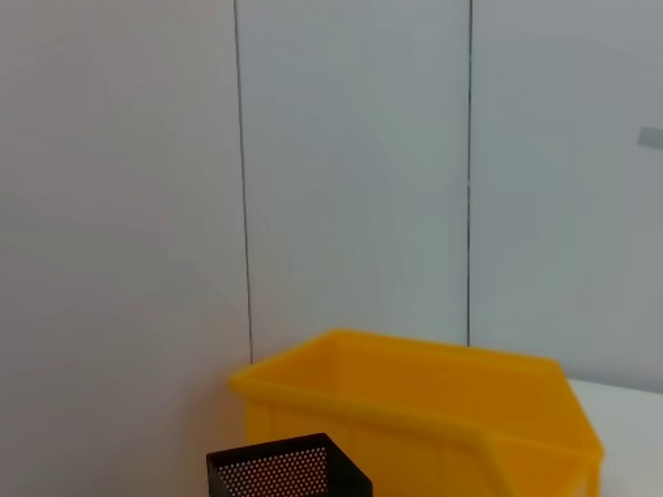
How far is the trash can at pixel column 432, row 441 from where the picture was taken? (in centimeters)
46.7 centimeters
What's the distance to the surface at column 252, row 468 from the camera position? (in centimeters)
45.5 centimeters
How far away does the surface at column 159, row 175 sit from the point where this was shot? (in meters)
0.521 meters
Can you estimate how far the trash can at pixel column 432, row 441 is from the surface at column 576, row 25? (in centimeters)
55.1 centimeters
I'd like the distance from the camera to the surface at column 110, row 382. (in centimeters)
49.7 centimeters
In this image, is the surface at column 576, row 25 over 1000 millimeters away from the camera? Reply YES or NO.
NO
